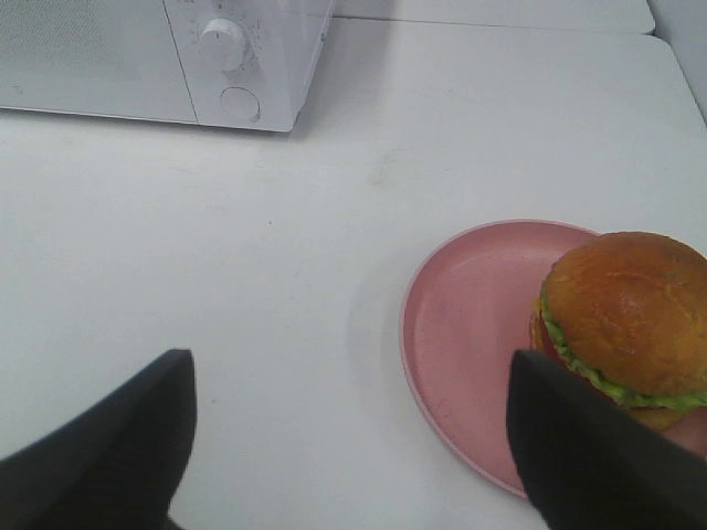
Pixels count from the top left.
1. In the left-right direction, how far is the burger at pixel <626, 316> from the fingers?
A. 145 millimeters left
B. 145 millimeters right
B
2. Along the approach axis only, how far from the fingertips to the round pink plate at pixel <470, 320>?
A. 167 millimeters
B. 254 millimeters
B
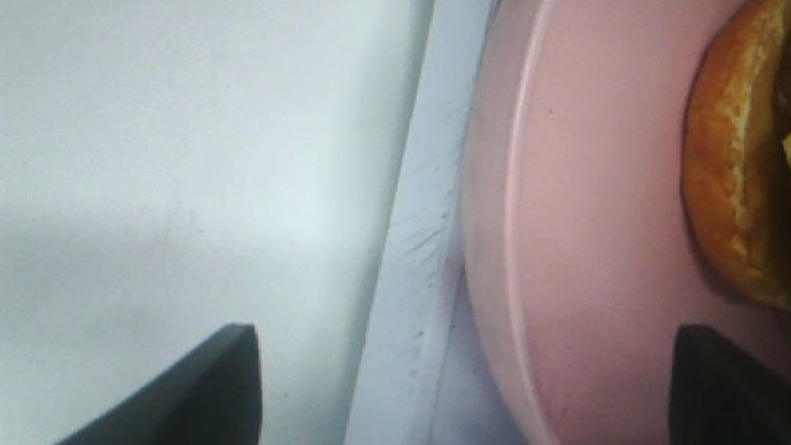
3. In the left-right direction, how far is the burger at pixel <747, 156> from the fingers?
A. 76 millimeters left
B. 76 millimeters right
B
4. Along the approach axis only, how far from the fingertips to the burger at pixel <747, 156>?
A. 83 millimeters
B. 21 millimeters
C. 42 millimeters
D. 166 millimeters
A
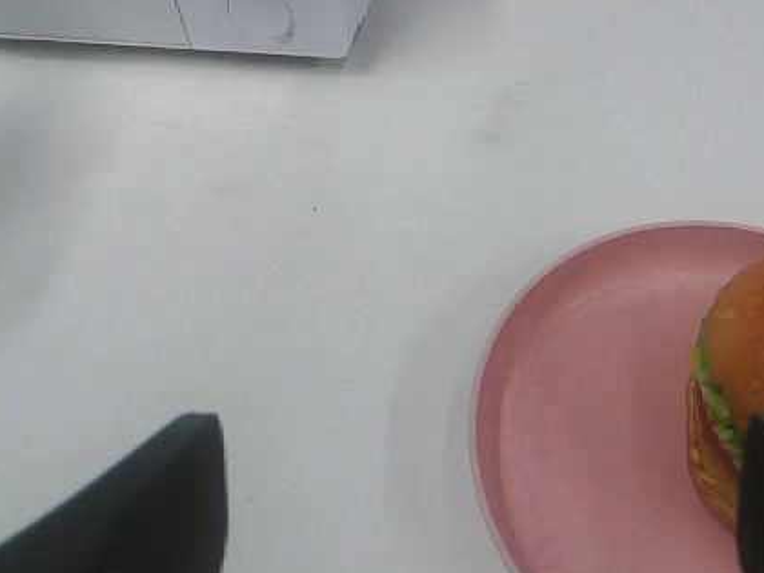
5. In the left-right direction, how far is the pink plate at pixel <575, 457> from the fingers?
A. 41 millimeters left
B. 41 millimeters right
B
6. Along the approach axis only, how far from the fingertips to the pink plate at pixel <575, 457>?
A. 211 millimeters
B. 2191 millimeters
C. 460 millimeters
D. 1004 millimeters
A
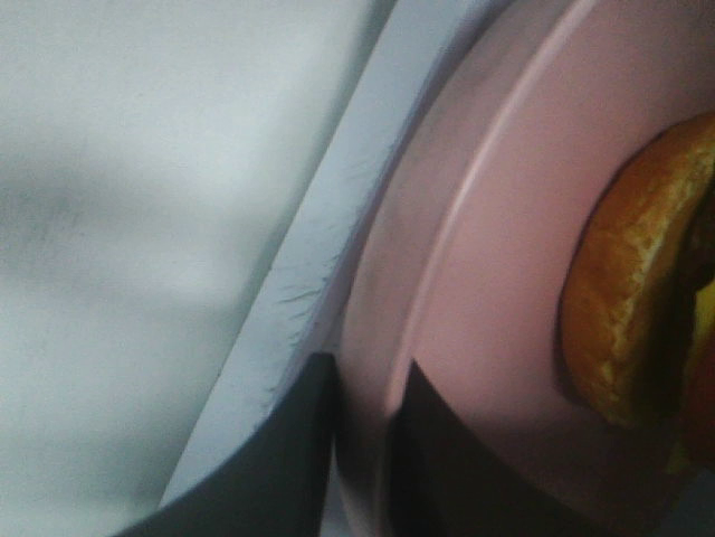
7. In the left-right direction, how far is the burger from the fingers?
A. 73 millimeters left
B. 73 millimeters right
B
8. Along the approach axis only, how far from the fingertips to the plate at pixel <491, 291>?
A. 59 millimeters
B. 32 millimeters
B
